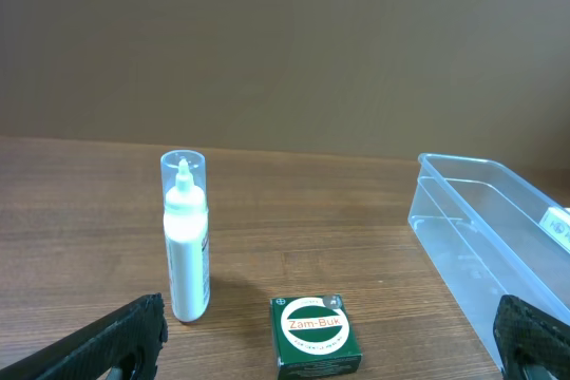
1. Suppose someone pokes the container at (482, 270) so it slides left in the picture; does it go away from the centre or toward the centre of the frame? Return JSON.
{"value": "toward the centre"}
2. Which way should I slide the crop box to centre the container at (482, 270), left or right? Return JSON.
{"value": "right"}
